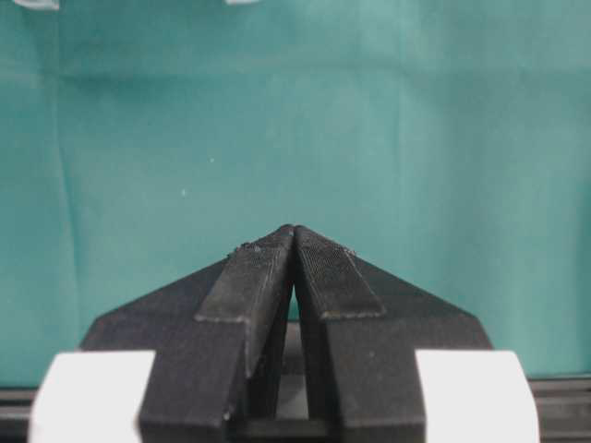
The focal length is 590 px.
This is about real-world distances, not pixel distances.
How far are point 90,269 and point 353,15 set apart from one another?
0.894ft

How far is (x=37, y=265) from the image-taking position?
44.9cm

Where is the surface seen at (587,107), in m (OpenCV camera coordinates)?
(0.224, -0.082, 0.432)

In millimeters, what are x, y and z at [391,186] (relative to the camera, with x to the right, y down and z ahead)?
(80, -23, 441)

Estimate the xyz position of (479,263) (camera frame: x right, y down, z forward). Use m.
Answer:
(0.150, 0.035, 0.453)

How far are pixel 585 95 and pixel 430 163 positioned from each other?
0.406ft

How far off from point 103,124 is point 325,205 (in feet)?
0.571

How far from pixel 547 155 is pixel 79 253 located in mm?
360

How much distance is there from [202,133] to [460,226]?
20.6cm

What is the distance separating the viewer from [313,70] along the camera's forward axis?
1.393 feet

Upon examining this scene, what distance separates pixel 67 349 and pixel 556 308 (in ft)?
1.267

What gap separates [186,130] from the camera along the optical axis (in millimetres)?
432

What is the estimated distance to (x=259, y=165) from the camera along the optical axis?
17.20 inches

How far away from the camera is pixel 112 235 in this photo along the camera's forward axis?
445mm

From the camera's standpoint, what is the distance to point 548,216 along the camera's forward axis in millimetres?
447

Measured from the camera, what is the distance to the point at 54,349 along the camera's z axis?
1.516ft

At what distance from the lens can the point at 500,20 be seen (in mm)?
420

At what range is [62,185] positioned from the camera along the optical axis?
43.8 centimetres
